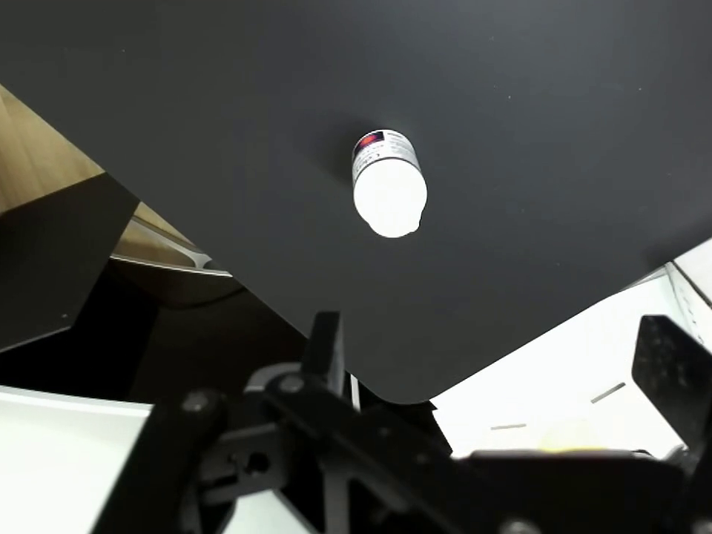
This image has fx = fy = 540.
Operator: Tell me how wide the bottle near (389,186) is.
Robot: 5.5 centimetres
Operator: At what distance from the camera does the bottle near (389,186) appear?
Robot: 40.0 centimetres
